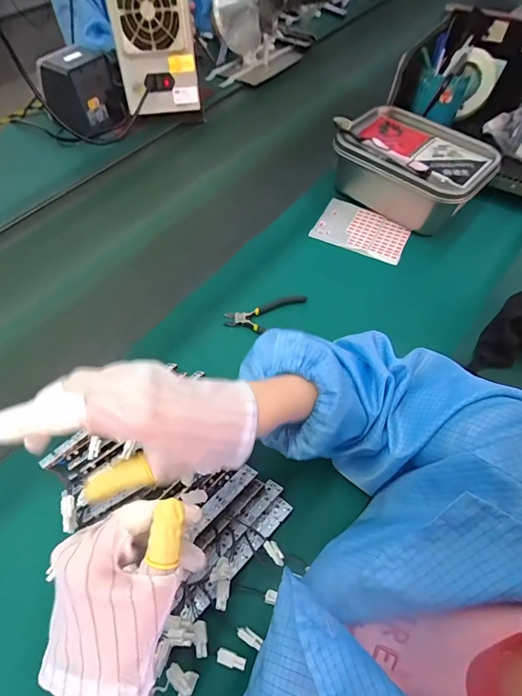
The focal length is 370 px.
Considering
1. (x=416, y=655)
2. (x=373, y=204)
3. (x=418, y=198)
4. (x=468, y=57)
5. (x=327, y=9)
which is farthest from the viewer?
(x=327, y=9)

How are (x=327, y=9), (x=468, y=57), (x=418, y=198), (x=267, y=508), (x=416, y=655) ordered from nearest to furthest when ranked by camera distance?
(x=416, y=655) → (x=267, y=508) → (x=418, y=198) → (x=468, y=57) → (x=327, y=9)

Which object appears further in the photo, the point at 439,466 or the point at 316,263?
the point at 316,263

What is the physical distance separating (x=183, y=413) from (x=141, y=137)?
837mm

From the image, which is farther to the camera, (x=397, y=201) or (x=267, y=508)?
(x=397, y=201)

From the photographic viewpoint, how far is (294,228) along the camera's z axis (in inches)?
25.77

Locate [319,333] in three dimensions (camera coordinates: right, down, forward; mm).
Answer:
(102, -22, 667)

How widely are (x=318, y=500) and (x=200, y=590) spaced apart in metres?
0.16

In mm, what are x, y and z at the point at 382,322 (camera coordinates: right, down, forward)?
(201, -39, 636)

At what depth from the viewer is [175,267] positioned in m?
0.85

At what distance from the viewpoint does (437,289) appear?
24.51 inches

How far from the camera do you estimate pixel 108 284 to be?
2.797 ft

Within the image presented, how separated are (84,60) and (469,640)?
1079 millimetres

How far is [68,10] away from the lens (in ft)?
3.65

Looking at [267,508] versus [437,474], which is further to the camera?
[267,508]

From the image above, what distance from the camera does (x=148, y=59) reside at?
2.694 feet

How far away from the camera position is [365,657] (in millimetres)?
177

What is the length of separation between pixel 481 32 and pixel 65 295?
1041 mm

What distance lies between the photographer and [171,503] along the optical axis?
20.7 centimetres

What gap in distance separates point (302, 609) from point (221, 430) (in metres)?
0.12

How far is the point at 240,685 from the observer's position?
0.30 m

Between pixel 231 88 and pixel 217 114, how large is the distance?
113 millimetres

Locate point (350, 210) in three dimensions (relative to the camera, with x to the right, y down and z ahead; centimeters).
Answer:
(16.4, -25.0, 72.9)
